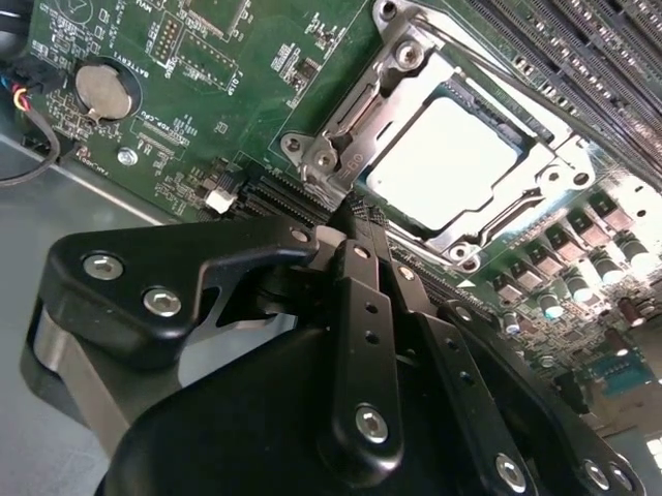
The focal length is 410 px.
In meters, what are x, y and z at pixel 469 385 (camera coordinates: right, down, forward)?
(0.028, 0.028, 0.081)

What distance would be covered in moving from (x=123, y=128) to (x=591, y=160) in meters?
0.18

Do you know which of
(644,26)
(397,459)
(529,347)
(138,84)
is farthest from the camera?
(529,347)

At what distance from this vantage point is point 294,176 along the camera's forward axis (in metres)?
0.17

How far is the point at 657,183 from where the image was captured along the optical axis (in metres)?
0.15

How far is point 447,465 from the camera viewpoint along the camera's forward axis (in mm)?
69

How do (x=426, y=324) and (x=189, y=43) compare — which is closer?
(x=426, y=324)

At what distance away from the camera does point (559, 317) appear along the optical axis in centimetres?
19.9

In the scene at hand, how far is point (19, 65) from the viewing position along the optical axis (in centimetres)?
13.7

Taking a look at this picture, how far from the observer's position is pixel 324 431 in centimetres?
6.2

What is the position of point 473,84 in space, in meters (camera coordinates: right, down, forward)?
(0.047, -0.053, 0.133)

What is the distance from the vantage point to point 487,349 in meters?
0.10

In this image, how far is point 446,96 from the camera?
0.14 m

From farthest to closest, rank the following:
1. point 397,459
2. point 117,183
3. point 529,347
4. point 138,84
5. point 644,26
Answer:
1. point 529,347
2. point 117,183
3. point 138,84
4. point 644,26
5. point 397,459

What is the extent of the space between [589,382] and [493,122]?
16.6cm

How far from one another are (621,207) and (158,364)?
17.0 cm

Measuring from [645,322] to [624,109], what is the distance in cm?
11.5

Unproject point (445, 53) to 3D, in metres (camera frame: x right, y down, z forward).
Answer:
(0.037, -0.061, 0.129)

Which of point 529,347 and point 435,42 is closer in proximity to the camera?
point 435,42

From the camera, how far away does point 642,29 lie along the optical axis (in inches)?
4.73

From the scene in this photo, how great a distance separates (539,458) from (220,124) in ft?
0.47

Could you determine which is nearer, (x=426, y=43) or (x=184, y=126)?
(x=426, y=43)

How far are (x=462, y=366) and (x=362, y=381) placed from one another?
0.03 m
